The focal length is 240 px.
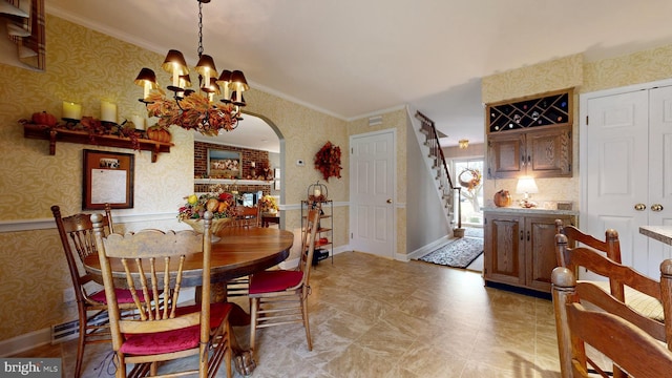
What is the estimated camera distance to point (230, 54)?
8.54 feet

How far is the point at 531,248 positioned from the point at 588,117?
5.22 ft

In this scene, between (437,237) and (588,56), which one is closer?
(588,56)

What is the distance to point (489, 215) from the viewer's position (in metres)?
2.94

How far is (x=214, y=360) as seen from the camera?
127 cm

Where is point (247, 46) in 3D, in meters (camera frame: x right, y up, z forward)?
(-0.89, 1.43, 2.46)

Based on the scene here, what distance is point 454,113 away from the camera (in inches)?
185

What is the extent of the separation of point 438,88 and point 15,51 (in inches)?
151

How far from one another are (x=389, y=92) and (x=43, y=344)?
439 centimetres

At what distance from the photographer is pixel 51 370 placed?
1540mm

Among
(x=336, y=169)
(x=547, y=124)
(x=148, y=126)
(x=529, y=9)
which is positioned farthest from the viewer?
(x=336, y=169)

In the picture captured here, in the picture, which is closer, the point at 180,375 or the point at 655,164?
the point at 180,375

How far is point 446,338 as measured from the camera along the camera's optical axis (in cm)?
196

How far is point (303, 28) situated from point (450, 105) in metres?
3.04

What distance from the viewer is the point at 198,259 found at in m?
1.36

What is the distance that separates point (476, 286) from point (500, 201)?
108 centimetres

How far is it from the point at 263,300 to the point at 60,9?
9.88 ft

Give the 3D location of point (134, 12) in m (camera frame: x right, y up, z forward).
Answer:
(-1.63, 1.44, 1.99)

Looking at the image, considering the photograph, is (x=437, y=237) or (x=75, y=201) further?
(x=437, y=237)

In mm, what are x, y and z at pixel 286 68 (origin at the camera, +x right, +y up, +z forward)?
(-598, 1441, 2932)

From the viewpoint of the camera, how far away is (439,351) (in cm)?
181

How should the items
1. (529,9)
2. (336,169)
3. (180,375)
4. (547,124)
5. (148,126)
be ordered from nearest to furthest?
(180,375) → (529,9) → (148,126) → (547,124) → (336,169)

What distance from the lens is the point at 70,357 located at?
68.3 inches
